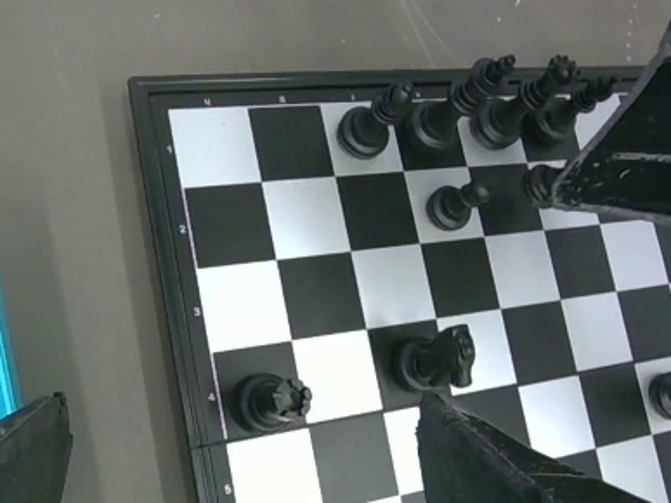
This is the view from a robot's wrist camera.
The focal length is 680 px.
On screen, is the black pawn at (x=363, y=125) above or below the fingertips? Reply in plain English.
In the photo, the black pawn at (x=363, y=125) is above the fingertips.
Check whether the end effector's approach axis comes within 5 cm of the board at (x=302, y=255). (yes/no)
No
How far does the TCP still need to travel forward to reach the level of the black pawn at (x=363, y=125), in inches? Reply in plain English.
Moving straight along its axis, the tool tip reaches the level of the black pawn at (x=363, y=125) after 7.1 in.
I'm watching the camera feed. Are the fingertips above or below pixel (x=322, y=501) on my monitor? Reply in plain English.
The fingertips appear above pixel (x=322, y=501) in the picture.
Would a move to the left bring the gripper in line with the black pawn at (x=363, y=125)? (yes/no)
No
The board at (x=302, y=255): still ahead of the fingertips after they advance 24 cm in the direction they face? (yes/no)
No
